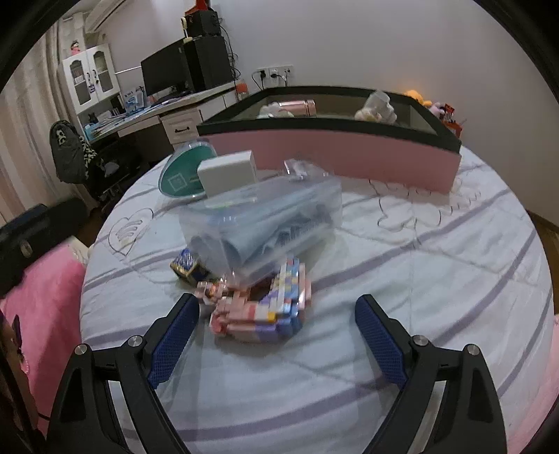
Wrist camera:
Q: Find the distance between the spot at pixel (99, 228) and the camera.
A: 144.4 cm
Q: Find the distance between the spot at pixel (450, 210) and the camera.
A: 14.1 cm
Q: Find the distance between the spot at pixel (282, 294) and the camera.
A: 9.7 cm
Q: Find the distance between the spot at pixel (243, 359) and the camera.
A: 9.4 cm
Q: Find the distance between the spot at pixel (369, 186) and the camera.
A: 17.6 cm
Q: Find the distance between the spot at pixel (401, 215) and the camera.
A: 14.6 cm
